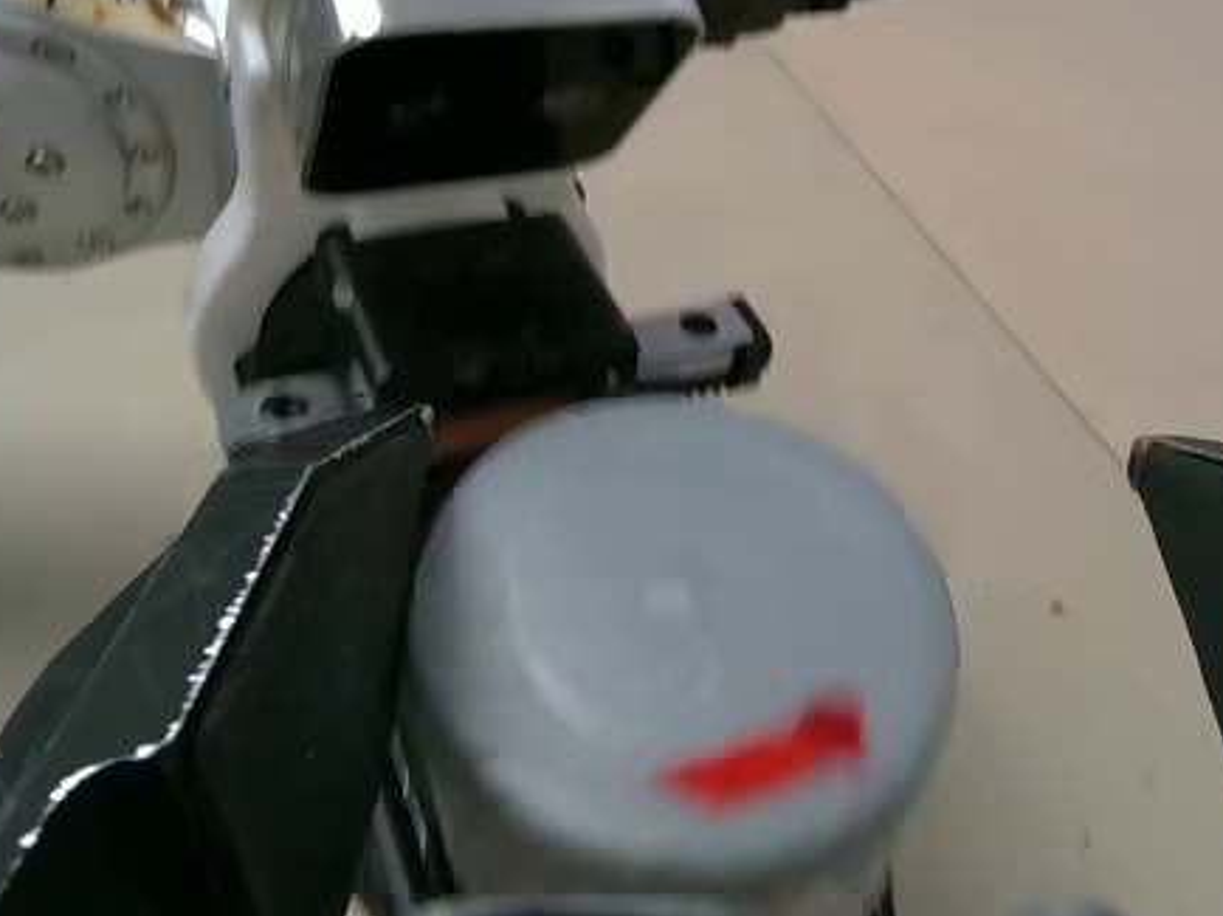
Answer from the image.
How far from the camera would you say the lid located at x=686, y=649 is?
Maybe 0.088 metres.
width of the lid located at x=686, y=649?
About 0.046 metres, judging by the image.
